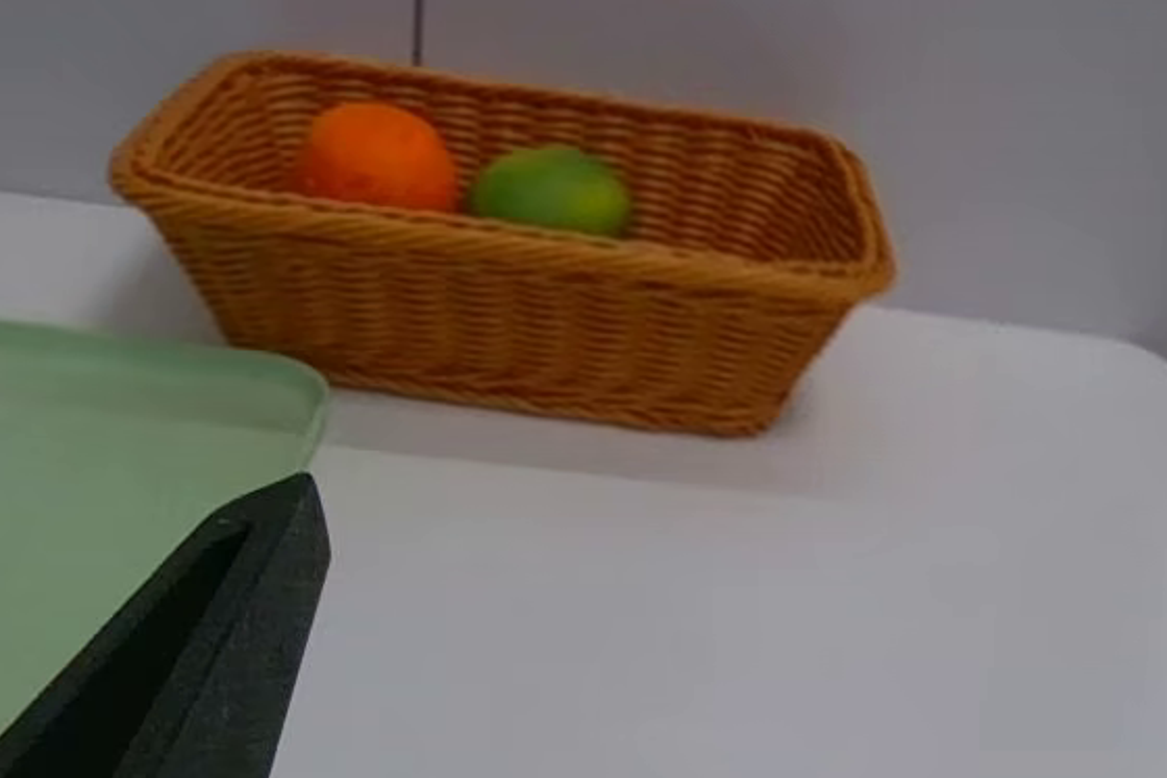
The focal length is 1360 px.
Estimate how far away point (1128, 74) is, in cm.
63.8
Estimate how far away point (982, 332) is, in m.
0.687
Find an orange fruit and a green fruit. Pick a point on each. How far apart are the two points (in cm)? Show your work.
Orange fruit: at (374, 157), depth: about 54.9 cm
Green fruit: at (551, 188), depth: about 56.8 cm
Difference in the image plane: about 7.0 cm
Depth difference = 56.8 - 54.9 = 1.9 cm
Distance = sqrt(difference in the image plane^2 + depth difference^2) = sqrt(7.0^2 + 1.9^2) = 7.3 cm
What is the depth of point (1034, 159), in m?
0.661
